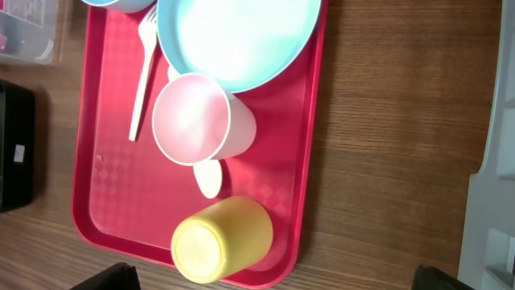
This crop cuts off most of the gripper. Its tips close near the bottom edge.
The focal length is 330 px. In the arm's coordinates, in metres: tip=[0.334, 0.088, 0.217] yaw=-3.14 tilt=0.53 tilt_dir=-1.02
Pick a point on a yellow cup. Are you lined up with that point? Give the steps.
Yellow cup: at (221, 241)
Spot straight below the gripper: (346, 202)
Gap right in the image ≈ -0.091 m
Gap up in the image ≈ -0.027 m
Image right, in the arm's axes = (cos(yaw), sin(yaw)) = (cos(-3.14), sin(-3.14)) = (-1.000, -0.002)
Image up, in the arm's axes = (-sin(yaw), cos(yaw)) = (0.002, -1.000)
Move = gap right × image right + gap up × image up = -0.091 × (-1.000, -0.002) + (-0.027) × (0.002, -1.000) = (0.091, 0.027) m
Target = tip + move = (0.334, 0.088) + (0.091, 0.027) = (0.425, 0.115) m
Length of the move = √(0.091² + 0.027²) = 0.095 m
Lined up (within 0.02 m)? 0.095 ≥ 0.02, so no
